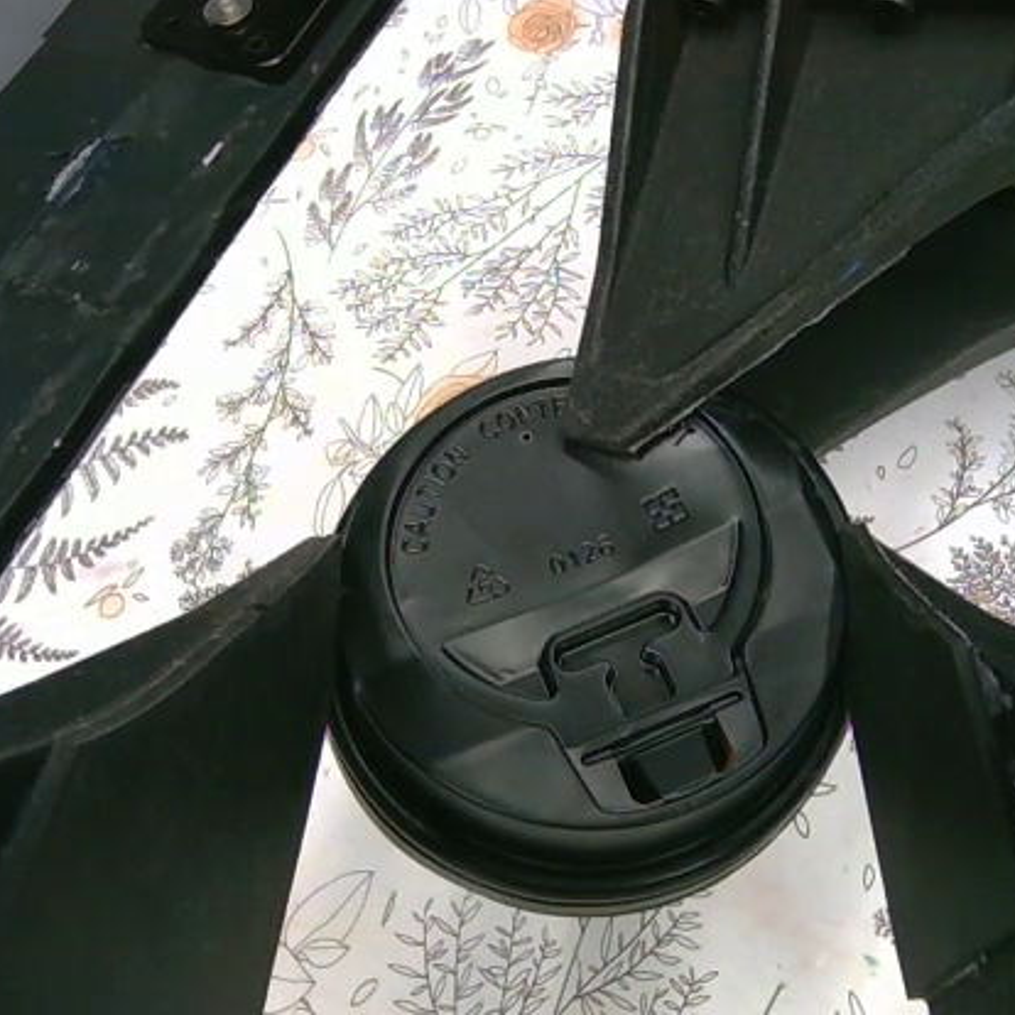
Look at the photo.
open gripper how much for the black lid? A rough figure will do. Spell it out.
Seven centimetres.
Range to the black lid? A rough figure will do. Spell it out.
Thirteen centimetres.
